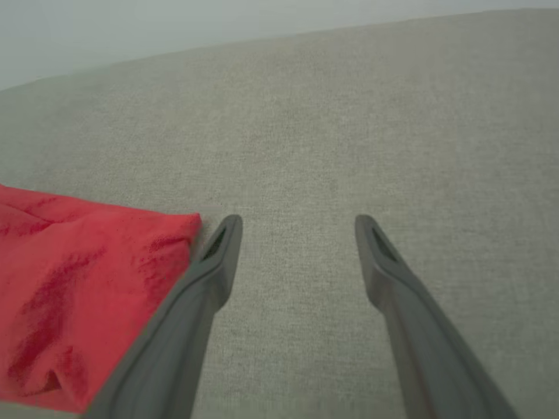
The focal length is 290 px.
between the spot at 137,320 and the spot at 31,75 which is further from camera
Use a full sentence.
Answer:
Of the spot at 137,320 and the spot at 31,75, the more distant from the viewpoint is the spot at 31,75.
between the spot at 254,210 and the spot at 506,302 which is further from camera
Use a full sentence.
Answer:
Of the spot at 254,210 and the spot at 506,302, the more distant from the viewpoint is the spot at 254,210.
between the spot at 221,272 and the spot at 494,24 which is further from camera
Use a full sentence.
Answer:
Of the spot at 221,272 and the spot at 494,24, the more distant from the viewpoint is the spot at 494,24.
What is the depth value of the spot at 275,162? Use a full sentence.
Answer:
In camera coordinates, the spot at 275,162 has a depth of 24.8 centimeters.
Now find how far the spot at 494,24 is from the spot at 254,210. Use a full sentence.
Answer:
The actual distance between the spot at 254,210 and the spot at 494,24 is close to 36.5 centimeters.
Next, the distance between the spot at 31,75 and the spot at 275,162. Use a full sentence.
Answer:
From the spot at 31,75 to the spot at 275,162 it is 84.6 centimeters.
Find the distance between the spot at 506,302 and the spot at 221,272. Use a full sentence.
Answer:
Taking depth into account, the spot at 506,302 and the spot at 221,272 are 17.5 centimeters apart.
